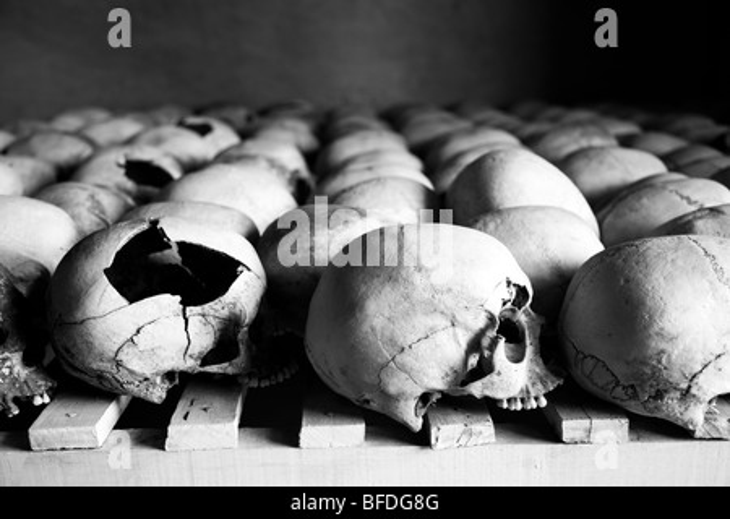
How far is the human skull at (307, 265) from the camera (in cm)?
60.3
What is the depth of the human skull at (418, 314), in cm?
48.3
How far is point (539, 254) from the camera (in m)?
0.584
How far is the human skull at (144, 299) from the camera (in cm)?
52.9
